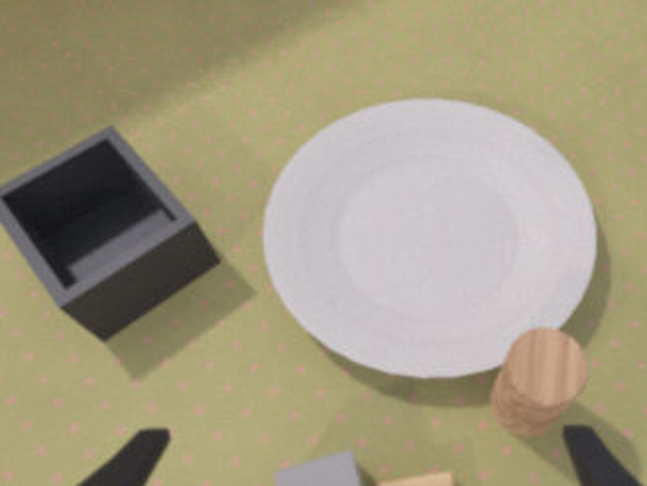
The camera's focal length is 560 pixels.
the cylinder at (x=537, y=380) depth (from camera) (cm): 24.4
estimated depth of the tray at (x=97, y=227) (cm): 40.6
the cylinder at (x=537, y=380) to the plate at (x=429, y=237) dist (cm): 14.1
